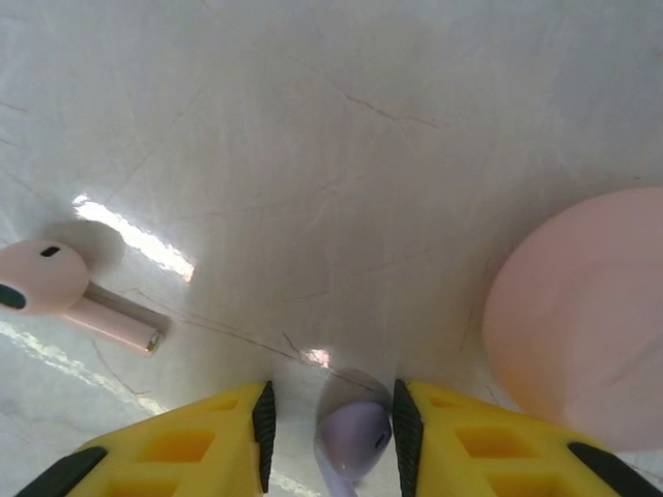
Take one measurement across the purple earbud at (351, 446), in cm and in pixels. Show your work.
Actual size: about 1.4 cm
Edge pixels: (318, 426), (375, 462)
Size in the image = sqrt((375 - 318)^2 + (462 - 426)^2) = 67 px
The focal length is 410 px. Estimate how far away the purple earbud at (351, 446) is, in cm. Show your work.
Distance from the camera = focal length * actual size / size in the image = 410 * 1.4 / 67 = 8.6 cm
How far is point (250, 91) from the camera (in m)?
0.07
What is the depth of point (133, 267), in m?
0.08
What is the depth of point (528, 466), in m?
0.06
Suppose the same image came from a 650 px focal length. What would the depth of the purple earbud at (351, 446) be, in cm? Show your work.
Distance from the camera = focal length * actual size / size in the image = 650 * 1.4 / 67 = 13.6 cm
